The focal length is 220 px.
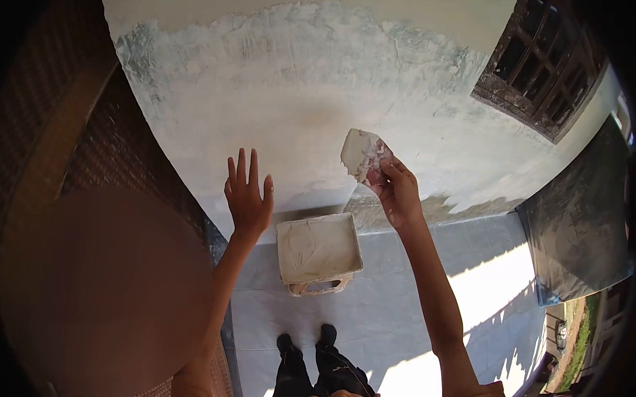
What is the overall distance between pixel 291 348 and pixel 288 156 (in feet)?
3.63

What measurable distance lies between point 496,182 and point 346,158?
1252 millimetres

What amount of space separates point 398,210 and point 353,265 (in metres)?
0.66

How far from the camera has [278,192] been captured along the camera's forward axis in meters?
0.84

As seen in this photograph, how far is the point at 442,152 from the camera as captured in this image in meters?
0.73

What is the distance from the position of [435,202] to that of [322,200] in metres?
0.74

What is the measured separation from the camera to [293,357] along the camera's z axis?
1013mm

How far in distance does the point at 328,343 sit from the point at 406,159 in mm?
1084

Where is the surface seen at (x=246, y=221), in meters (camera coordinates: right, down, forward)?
(-0.133, 0.042, 0.386)

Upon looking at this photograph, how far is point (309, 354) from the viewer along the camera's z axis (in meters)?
1.04

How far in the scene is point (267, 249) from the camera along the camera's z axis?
1332mm

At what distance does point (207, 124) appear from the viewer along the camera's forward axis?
49.4 centimetres

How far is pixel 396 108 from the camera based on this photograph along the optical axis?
536mm

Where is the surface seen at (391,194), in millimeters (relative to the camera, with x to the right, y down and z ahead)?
(125, -7, 355)

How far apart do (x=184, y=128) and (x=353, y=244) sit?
0.81m

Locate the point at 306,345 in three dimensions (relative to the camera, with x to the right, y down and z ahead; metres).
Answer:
(-0.060, 0.898, 1.092)

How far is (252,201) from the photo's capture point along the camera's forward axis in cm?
38.9

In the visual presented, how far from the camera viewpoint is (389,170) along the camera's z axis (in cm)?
34.5
